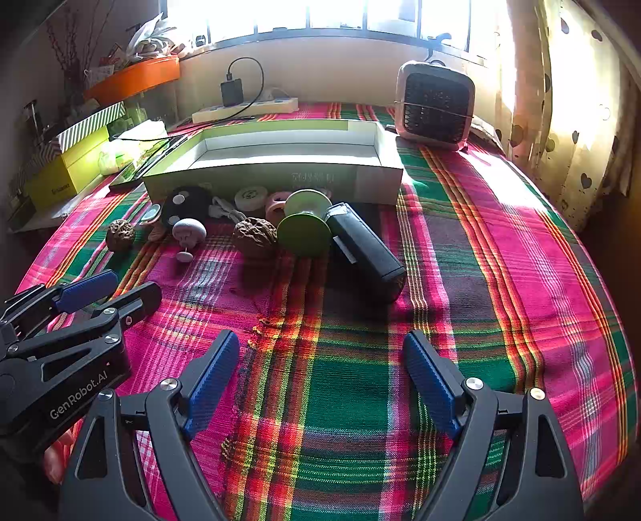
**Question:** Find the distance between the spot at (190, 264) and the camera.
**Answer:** around 16.0 cm

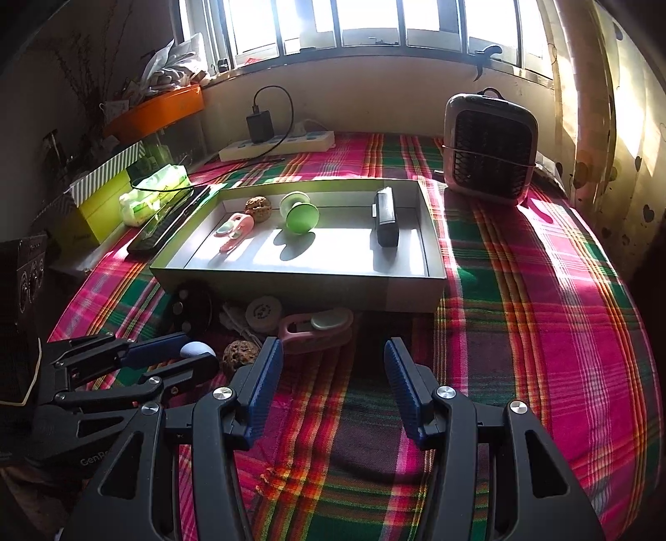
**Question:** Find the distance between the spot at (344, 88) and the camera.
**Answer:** around 46.3 cm

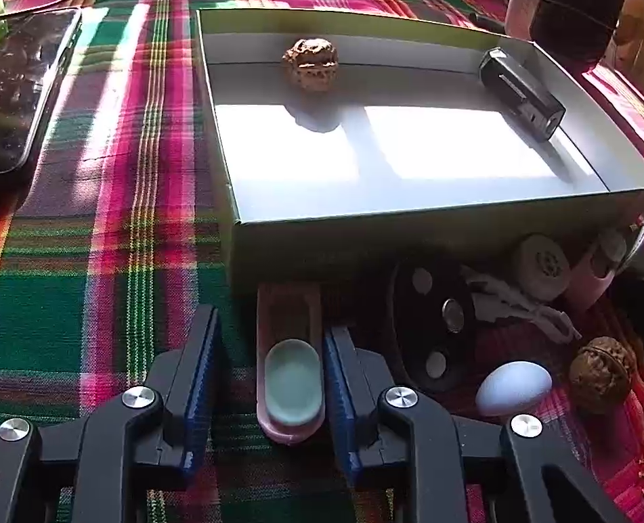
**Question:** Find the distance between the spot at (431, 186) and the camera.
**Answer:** around 18.6 cm

